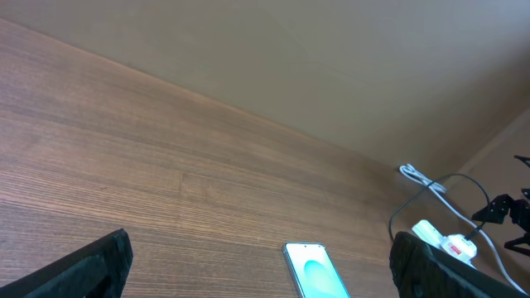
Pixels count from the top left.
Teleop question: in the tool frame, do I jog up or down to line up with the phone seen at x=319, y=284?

Shift down.

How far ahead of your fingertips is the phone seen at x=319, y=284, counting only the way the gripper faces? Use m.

0.146 m or so.

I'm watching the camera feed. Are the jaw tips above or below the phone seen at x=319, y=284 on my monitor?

The jaw tips appear above the phone seen at x=319, y=284 in the 2D image.

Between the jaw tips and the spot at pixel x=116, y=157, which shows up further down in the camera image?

In the camera image, the jaw tips appear further down.

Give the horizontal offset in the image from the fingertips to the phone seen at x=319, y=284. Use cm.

It comes to 6.5 cm right.

